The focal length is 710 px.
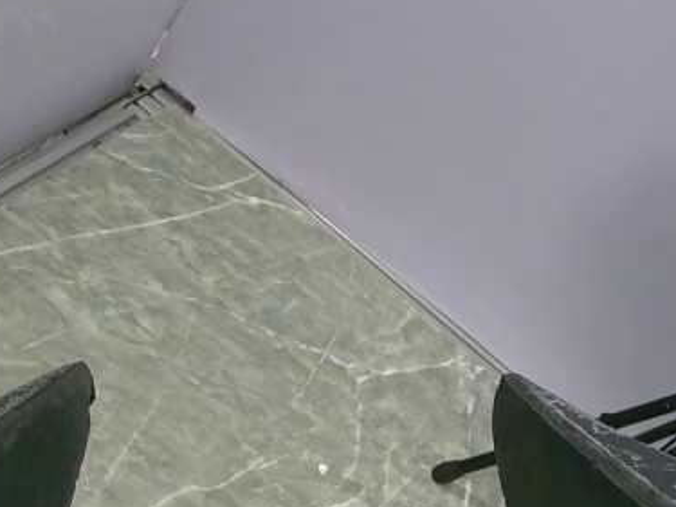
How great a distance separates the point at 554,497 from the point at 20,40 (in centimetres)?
49.1

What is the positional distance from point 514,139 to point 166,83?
37.7cm

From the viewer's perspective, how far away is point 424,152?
73.5cm

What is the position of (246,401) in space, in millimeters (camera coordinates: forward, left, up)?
(557, 74, -118)

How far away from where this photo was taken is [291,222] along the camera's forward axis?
29.40 inches

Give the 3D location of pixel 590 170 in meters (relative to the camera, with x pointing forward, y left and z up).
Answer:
(0.693, -0.243, 0.079)

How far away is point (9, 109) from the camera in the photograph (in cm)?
53.8

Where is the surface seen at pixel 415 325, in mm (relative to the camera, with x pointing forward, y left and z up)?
(764, -83, -79)

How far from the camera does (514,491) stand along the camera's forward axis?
12.9 centimetres

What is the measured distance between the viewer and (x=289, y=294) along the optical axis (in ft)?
2.208

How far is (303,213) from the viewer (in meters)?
0.773

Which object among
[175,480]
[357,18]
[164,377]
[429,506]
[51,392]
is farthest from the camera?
[357,18]

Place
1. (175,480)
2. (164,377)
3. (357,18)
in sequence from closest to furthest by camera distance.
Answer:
(175,480)
(164,377)
(357,18)

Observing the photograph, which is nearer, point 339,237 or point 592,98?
point 592,98

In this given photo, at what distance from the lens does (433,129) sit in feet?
2.363

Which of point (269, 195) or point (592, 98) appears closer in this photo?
point (592, 98)

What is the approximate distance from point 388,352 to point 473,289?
0.477 ft

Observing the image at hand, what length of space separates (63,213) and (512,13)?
42.7 cm

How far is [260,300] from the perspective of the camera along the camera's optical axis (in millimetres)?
643

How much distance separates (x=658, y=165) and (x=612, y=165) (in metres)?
0.041

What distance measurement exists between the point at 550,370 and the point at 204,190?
44.0cm

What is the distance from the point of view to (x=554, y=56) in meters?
0.655

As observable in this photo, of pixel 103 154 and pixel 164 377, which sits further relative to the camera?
pixel 103 154
